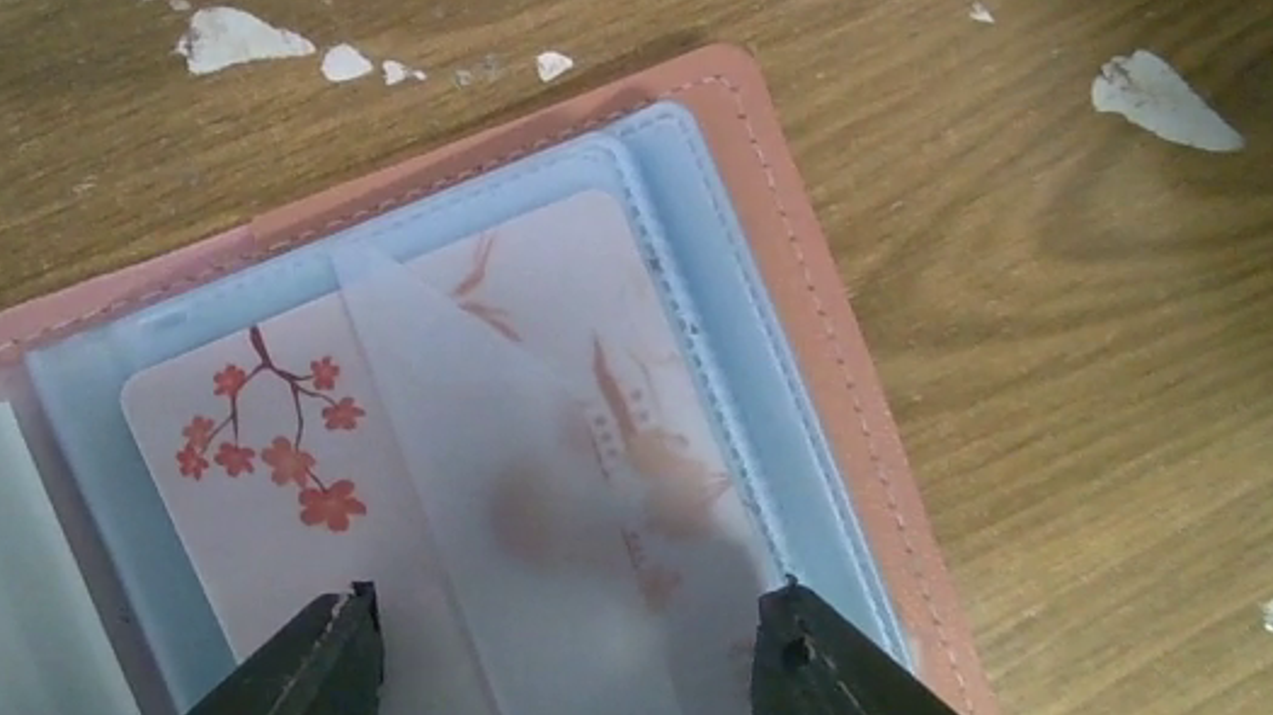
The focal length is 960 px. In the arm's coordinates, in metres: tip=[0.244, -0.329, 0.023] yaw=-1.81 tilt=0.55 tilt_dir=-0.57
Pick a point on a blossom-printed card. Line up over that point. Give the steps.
Blossom-printed card: at (263, 430)
Going straight down, the gripper lands at: (562, 647)
Error right in the picture: about -0.030 m
Error up in the picture: about 0.022 m
Picture right, in the arm's axes = (cos(yaw), sin(yaw)) = (cos(-1.81), sin(-1.81)) = (-0.237, -0.972)
Picture up, in the arm's axes = (-sin(yaw), cos(yaw)) = (0.972, -0.237)
Move = error right * picture right + error up * picture up = -0.030 * (-0.237, -0.972) + 0.022 * (0.972, -0.237) = (0.028, 0.024) m
Target = tip + move = (0.244, -0.329) + (0.028, 0.024) = (0.272, -0.305) m
Length of the move = sqrt(0.028^2 + 0.024^2) = 0.037 m
Lined up to begin with (within 0.02 m)? 0.037 >= 0.02, so no
